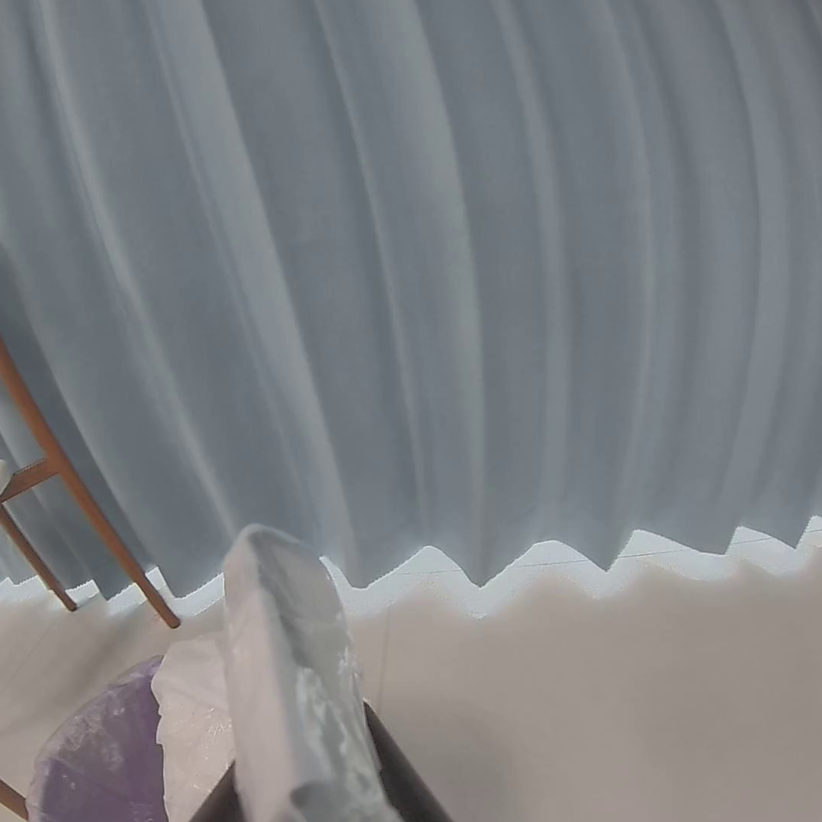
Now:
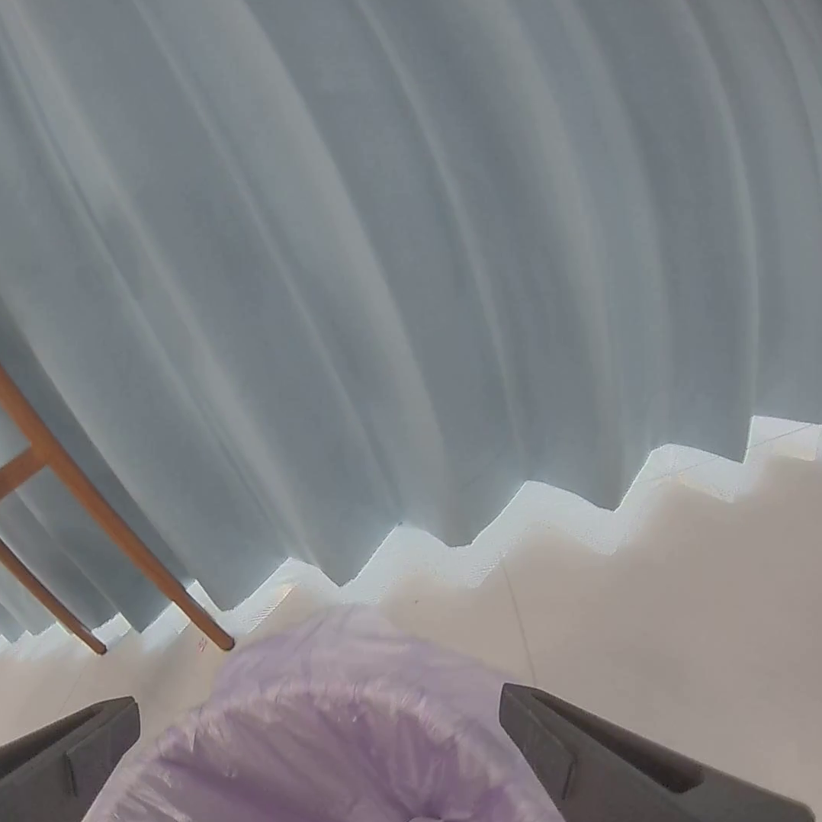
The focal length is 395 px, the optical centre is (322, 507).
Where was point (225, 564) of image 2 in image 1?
[182, 560]
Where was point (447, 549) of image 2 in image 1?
[349, 587]
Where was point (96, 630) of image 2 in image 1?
[70, 590]
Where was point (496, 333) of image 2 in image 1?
[408, 439]
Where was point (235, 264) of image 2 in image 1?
[217, 355]
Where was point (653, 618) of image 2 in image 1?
[474, 677]
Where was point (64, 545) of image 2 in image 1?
[57, 523]
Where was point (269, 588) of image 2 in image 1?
[213, 586]
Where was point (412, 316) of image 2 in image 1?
[335, 427]
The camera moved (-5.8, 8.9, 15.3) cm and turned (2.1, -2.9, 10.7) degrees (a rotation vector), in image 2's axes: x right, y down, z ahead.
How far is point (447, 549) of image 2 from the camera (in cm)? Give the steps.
Same point in image 1: (349, 587)
Lens distortion: small
With the camera's turn undone = (349, 587) rotated by (-2.1, 2.9, -10.7) degrees = (385, 594)
Parallax in x = 385 - 447 = -62 px
Pixels from centre = 385 - 322 = 63 px
Depth = (focal length * move right - pixels from centre * move ahead) / parallax = (395 * (-5.8) - 63 * 15.3) / (-62) = (-2291 - 963.9) / (-62) = -3254.9 / (-62) = 52.5 cm
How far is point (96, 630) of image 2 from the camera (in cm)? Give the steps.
Same point in image 1: (70, 590)
Lens distortion: too large to triangulate
Depth: about 70.3 cm
